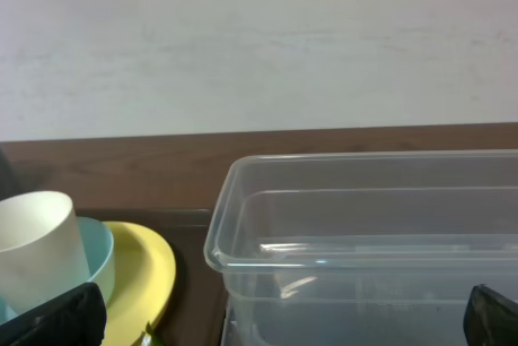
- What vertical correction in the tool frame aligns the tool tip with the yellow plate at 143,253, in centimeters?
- The up/down move of the end effector in its own frame that lines it up with the yellow plate at 143,253 is 13.4 cm down.
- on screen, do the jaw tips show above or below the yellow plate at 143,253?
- In the picture, the jaw tips are below the yellow plate at 143,253.
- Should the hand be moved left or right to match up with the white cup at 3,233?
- Looks like left.
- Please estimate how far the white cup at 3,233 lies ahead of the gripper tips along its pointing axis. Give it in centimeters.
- I'd say 16.5 cm.
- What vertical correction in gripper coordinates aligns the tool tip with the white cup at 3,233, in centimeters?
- The gripper's vertical error to the white cup at 3,233, expressed in its own frame, is 8.1 cm down.
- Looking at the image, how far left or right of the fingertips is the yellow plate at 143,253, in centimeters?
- 13.1 cm left to line up with the yellow plate at 143,253.
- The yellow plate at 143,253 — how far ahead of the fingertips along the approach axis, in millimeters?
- Still 215 mm.
